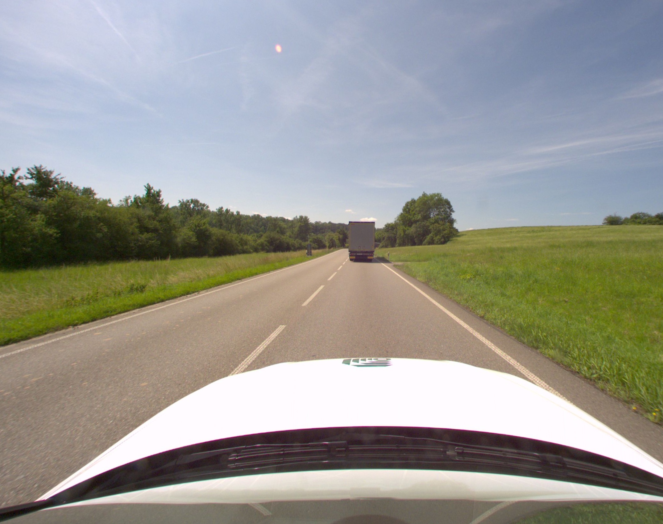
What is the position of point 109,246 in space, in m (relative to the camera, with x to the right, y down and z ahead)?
(-25.33, -1.92, 37.56)

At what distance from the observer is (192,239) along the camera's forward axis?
54.3 m

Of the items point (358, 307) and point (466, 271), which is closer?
point (358, 307)

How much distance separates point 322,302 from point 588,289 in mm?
8450

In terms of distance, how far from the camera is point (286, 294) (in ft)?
33.0

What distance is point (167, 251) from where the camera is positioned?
154 ft

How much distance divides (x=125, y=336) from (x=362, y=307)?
15.7 feet

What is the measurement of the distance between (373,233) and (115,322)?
913 inches

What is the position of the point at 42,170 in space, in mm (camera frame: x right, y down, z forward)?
(-26958, -8661, 30941)

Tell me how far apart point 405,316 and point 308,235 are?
114 feet

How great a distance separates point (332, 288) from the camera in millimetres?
11191

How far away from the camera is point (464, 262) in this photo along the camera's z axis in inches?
758

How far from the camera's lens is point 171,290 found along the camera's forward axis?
33.3 feet

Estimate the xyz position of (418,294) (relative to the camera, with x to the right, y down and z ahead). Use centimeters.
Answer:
(287, 102, 950)

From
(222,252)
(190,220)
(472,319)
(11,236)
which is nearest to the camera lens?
(472,319)

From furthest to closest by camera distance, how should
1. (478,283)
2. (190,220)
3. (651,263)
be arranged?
(190,220), (651,263), (478,283)

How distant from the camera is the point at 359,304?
7971 millimetres

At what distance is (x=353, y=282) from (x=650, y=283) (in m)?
9.94

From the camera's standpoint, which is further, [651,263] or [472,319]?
[651,263]

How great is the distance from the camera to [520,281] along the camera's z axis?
35.1 ft

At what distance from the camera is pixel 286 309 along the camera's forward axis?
7531mm

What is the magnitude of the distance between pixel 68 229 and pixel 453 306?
119 ft

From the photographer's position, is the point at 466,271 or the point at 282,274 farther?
the point at 282,274
